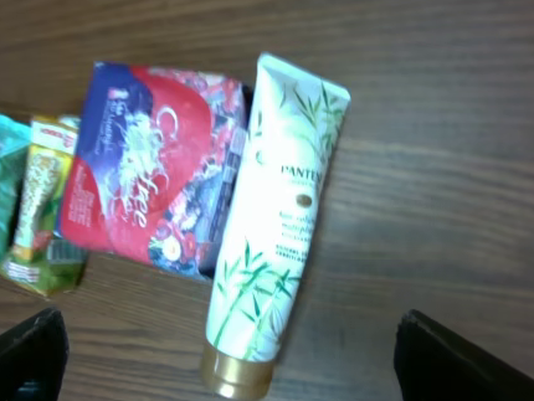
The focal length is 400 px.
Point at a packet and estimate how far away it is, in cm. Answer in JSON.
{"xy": [148, 195], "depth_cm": 25.6}
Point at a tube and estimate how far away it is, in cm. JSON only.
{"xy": [299, 106], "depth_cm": 25.1}
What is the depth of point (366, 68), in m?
0.282
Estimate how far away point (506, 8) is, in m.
0.258
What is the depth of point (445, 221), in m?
0.258
